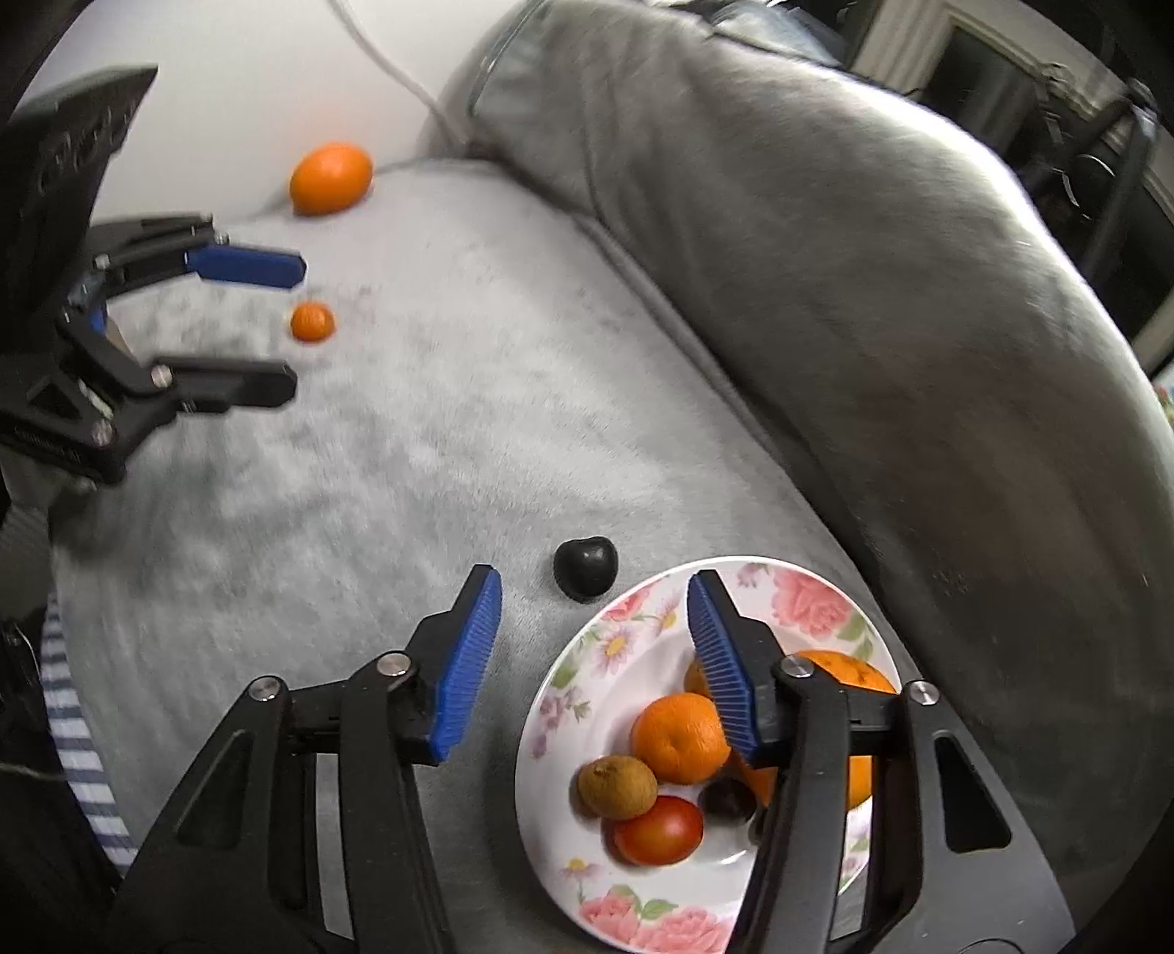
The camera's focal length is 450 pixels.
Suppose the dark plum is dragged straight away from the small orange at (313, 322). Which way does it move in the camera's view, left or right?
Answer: right
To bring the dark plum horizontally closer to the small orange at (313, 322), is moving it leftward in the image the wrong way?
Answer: no
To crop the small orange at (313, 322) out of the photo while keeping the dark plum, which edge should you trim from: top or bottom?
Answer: top
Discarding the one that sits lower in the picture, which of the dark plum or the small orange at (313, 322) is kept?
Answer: the small orange
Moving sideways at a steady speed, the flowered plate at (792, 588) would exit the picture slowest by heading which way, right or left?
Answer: left
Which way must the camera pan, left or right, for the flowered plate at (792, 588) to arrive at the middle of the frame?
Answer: right
